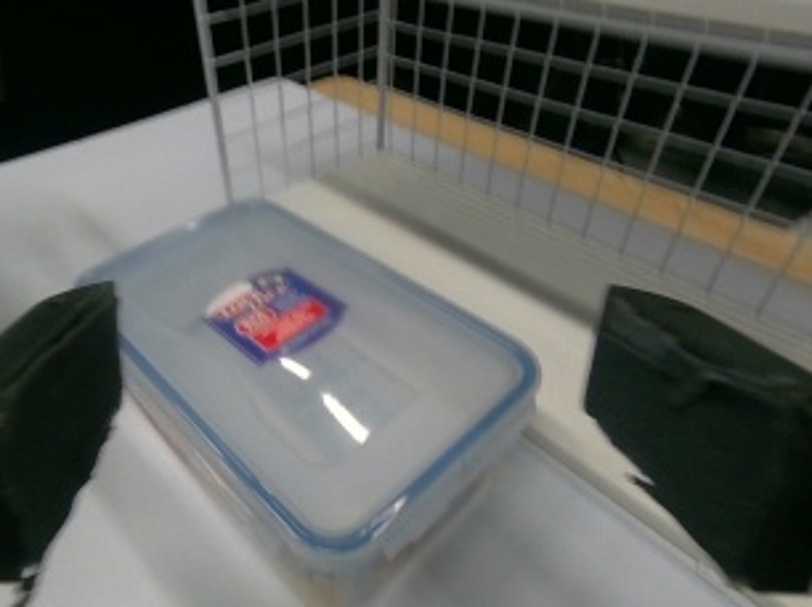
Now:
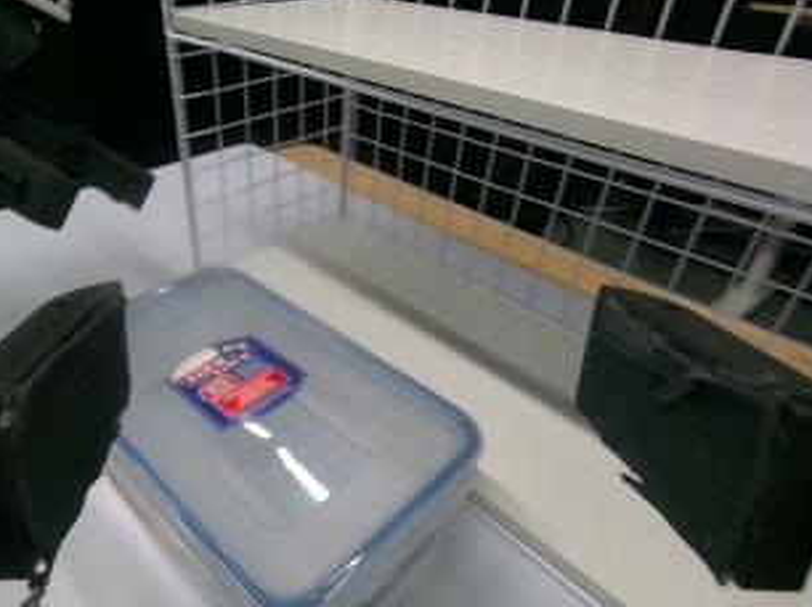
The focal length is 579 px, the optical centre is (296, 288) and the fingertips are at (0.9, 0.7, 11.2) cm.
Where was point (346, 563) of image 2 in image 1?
[393, 501]
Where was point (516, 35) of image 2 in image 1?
out of view
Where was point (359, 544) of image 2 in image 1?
[408, 482]
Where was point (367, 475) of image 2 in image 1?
[414, 412]
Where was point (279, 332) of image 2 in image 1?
[318, 264]
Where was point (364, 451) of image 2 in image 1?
[410, 387]
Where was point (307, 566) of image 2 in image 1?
[354, 503]
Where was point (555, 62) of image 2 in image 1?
out of view
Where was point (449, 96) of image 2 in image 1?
out of view
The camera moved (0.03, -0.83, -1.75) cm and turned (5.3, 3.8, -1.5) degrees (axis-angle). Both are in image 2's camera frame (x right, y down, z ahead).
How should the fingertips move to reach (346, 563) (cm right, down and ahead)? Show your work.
Same point in image 1: (393, 501)
Lens distortion: small
Without the rotation = (393, 501) rotated by (-5.3, -3.8, 1.5) degrees = (350, 564)
Parallax in x = 350 - 346 = 4 px, too small to triangulate
Depth by eye ≈ 19.4 cm
Right of the camera = (x - centre x) × depth / focal length = (346 - 296) × 19.4 / 579 = 1.7 cm
Down from the camera = (y - centre y) × depth / focal length = (563 - 288) × 19.4 / 579 = 9.2 cm
From the fingertips = (right, down, depth) - fingertips = (1.7, 9.2, 19.4) - (0.9, 0.7, 11.2) = (0.8, 8.5, 8.2) cm
Between the fingers? no
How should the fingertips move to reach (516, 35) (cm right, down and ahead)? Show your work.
Same point in image 1: out of view, so can't triangulate
Depth by eye ≈ 29.3 cm
Right of the camera = (x - centre x) × depth / focal length = (516 - 296) × 29.3 / 579 = 11.1 cm
Down from the camera = (y - centre y) × depth / focal length = (35 - 288) × 29.3 / 579 = -12.8 cm
From the fingertips = (right, down, depth) - fingertips = (11.1, -12.8, 29.3) - (0.9, 0.7, 11.2) = (10.2, -13.5, 18.1) cm
Between the fingers? no
